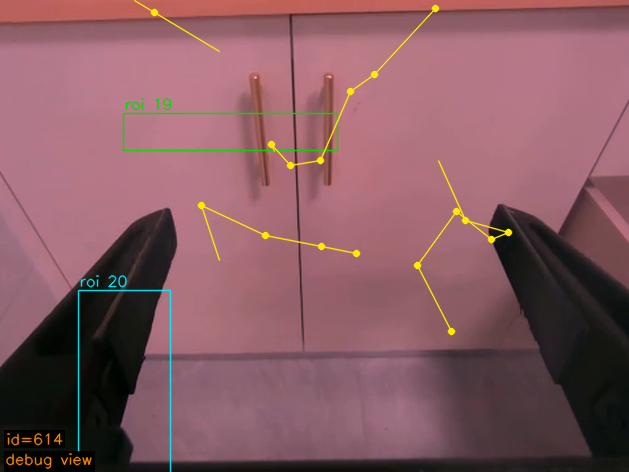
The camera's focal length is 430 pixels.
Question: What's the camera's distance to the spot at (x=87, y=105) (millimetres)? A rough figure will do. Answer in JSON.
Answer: {"estimate_mm": 496}

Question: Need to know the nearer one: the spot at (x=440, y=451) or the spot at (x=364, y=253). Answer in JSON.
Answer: {"estimate": "spot at (x=364, y=253)"}

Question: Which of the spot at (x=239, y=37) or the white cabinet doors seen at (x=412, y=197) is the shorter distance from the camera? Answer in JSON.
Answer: {"estimate": "spot at (x=239, y=37)"}

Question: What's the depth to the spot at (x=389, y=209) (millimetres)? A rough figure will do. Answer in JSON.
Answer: {"estimate_mm": 617}

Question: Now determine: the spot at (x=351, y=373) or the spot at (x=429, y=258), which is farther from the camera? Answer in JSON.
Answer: {"estimate": "spot at (x=351, y=373)"}

